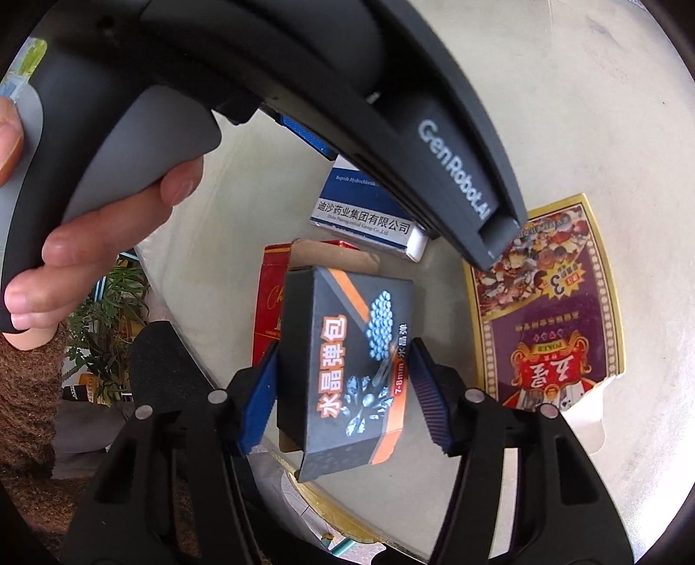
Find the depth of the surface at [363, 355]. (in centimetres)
Somewhere near 10.0 cm.
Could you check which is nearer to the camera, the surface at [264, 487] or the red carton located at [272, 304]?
The red carton located at [272, 304] is nearer.
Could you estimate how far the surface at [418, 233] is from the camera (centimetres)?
About 11.9 cm.
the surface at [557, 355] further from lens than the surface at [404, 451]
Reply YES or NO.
NO.
